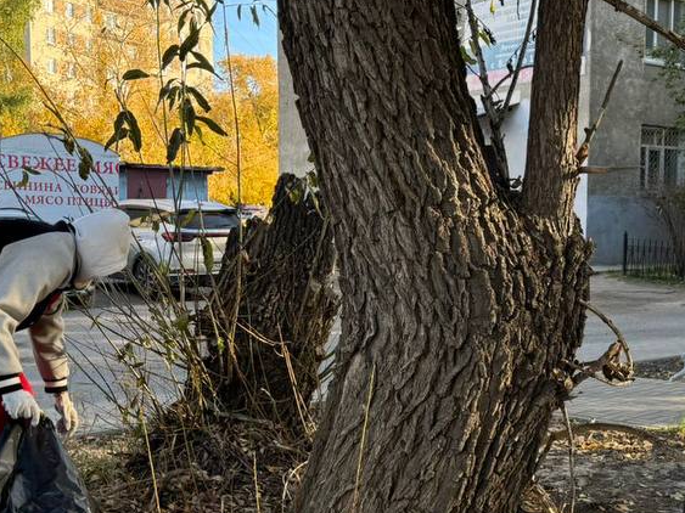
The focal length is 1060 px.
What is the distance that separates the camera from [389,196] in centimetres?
277

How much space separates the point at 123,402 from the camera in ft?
16.5

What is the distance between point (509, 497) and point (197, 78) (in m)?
2.13

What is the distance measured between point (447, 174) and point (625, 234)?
23528mm

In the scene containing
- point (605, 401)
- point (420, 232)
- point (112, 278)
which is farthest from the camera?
point (605, 401)

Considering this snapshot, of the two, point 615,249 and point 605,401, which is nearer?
point 605,401

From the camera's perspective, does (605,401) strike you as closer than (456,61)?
No

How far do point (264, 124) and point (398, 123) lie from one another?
152 cm

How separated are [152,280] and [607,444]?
3297mm

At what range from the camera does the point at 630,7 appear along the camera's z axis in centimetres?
361

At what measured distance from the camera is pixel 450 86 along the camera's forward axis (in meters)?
2.84

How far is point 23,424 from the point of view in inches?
133

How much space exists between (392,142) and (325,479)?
95 cm

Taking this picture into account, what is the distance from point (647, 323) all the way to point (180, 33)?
1355 centimetres

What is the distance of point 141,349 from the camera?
454cm

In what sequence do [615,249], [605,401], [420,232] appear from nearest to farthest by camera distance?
[420,232]
[605,401]
[615,249]

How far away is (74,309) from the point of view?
472cm

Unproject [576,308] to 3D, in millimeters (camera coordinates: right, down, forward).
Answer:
(648, 144, 2910)

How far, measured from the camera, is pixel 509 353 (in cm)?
276

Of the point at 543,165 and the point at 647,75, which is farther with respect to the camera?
the point at 647,75

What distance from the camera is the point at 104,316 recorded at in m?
4.69

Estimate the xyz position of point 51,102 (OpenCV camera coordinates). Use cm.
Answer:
(-104, -55, 385)

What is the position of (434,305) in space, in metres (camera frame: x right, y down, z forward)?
(0.24, 0.13, 2.76)
